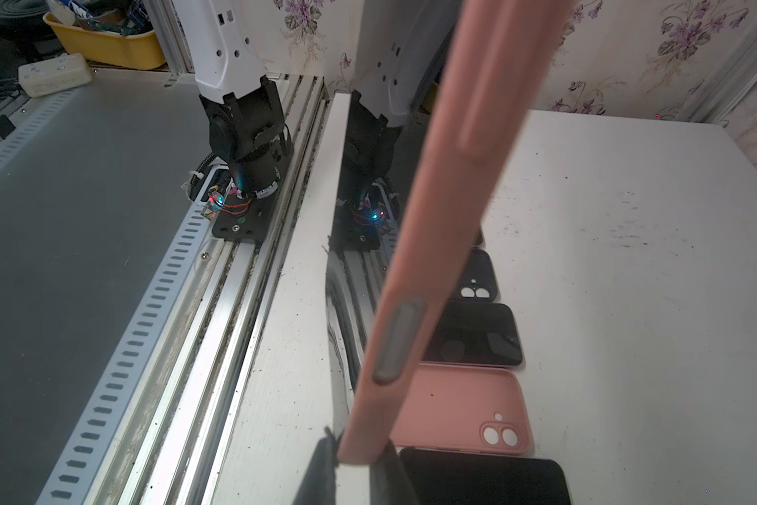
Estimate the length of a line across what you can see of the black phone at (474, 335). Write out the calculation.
Real span ≈ 6.8 cm
Opposite edges: (472, 364), (477, 302)
Span in pixels = √((477 - 472)² + (364 - 302)²) = 62 px
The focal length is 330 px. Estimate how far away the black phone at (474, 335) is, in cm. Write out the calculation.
Depth = focal length × real span / span in pixels = 330 × 6.8 / 62 = 36.2 cm
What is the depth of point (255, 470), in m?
0.303
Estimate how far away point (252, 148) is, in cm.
41.0
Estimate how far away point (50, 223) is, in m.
0.460
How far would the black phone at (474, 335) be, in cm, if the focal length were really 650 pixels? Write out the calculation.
Depth = focal length × real span / span in pixels = 650 × 6.8 / 62 = 71.3 cm
